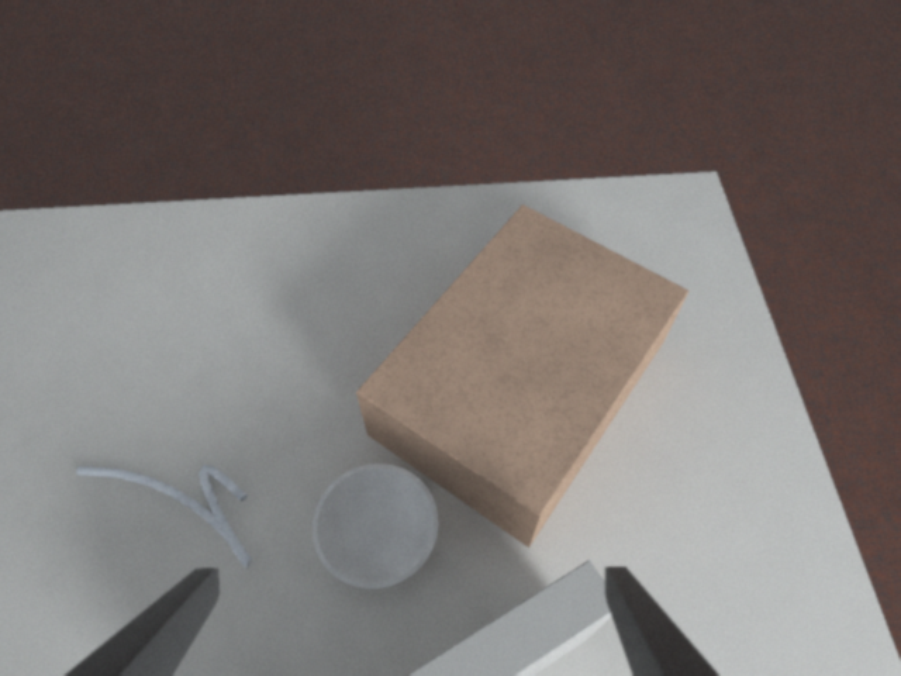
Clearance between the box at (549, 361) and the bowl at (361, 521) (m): 0.010
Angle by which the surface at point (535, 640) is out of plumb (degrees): 90
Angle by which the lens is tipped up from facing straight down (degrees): 32
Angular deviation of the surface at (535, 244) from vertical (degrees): 90
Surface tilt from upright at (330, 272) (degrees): 90
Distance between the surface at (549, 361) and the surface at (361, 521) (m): 0.167
